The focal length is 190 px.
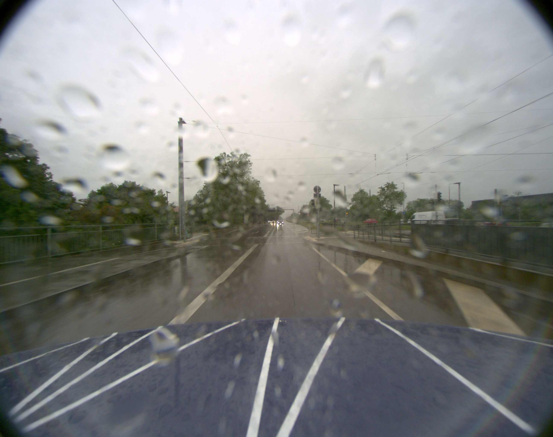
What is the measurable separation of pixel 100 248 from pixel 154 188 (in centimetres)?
4352

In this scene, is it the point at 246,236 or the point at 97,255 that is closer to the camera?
the point at 97,255

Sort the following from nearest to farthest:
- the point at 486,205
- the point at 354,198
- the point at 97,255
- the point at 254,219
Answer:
the point at 97,255, the point at 486,205, the point at 254,219, the point at 354,198

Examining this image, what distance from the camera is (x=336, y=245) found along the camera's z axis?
11115 millimetres

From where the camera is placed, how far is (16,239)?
23.8ft

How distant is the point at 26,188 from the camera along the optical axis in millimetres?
13599

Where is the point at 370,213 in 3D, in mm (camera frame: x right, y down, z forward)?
(31533, -2418, 66094)

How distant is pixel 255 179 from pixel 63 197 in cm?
3963

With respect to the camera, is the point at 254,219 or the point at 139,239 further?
the point at 254,219

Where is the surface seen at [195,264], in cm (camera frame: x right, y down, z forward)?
(-329, 176, 775)

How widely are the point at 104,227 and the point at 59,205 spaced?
4.22 metres

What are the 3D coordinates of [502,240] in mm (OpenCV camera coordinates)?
(4830, 433, 4171)

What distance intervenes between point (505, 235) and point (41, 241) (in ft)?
48.8

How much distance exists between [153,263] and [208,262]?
2.10 metres

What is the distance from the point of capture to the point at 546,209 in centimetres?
6724

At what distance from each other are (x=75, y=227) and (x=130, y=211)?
14.9 ft

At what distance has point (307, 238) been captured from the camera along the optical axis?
16.1 metres

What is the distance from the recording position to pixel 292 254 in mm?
9048

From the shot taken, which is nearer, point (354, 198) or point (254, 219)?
point (254, 219)

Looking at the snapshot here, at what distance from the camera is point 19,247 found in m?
7.35

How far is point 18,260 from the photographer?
698cm

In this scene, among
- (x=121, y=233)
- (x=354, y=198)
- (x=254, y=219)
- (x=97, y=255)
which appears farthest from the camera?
(x=354, y=198)

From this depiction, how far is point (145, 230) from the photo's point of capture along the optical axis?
573 inches
